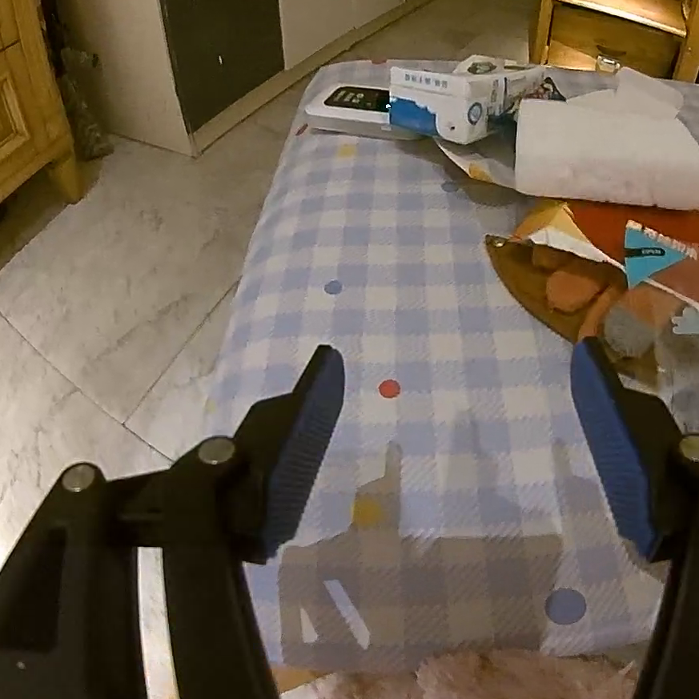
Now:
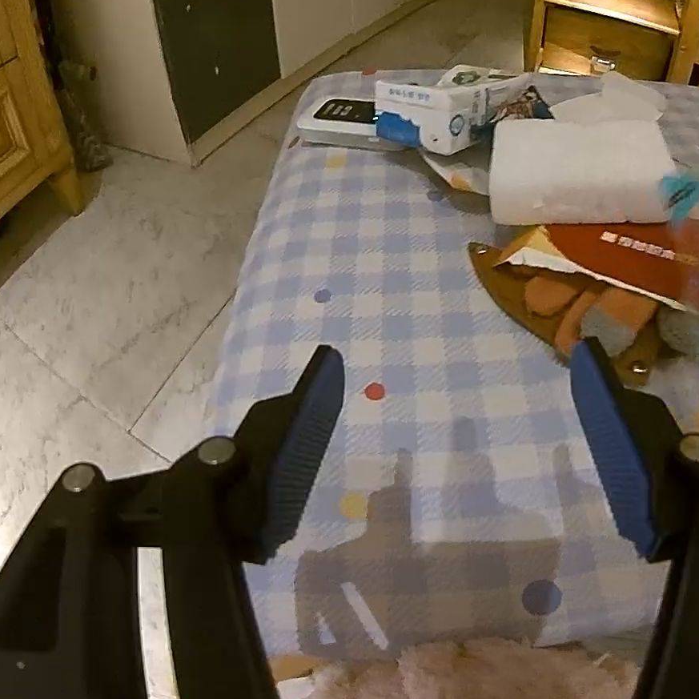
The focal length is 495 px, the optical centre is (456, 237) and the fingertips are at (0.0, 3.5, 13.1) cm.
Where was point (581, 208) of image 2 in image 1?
[609, 184]
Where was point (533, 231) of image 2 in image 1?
[557, 209]
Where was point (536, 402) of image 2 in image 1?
[556, 402]
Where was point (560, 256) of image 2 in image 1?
[585, 241]
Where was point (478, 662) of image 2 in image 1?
[502, 675]
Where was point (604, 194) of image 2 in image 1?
[632, 172]
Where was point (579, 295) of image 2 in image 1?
[602, 291]
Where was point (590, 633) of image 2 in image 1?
[613, 643]
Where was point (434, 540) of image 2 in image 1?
[452, 547]
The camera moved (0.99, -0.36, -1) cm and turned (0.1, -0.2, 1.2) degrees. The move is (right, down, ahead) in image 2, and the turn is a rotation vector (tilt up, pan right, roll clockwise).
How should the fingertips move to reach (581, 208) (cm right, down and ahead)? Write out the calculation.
Match in image 1: (609, 184)
Lens distortion: too large to triangulate
Depth ~ 25.1 cm
Right of the camera ~ 6.5 cm
Down from the camera ~ -1.5 cm
Offset = (right, down, depth) - fingertips = (6.5, -1.5, 25.1) - (0.0, 3.5, 13.1) = (6.5, -5.0, 12.0) cm
Between the fingers? no
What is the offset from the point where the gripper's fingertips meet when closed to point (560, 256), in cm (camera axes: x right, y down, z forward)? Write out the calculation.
Match in image 1: (585, 241)
Lens distortion: too large to triangulate
Depth ~ 23.6 cm
Right of the camera = (x - centre x) * depth / focal length = (560 - 456) * 23.6 / 495 = 5.0 cm
Down from the camera = (y - centre y) * depth / focal length = (256 - 237) * 23.6 / 495 = 0.9 cm
Offset = (right, down, depth) - fingertips = (5.0, 0.9, 23.6) - (0.0, 3.5, 13.1) = (5.0, -2.6, 10.5) cm
Between the fingers? no
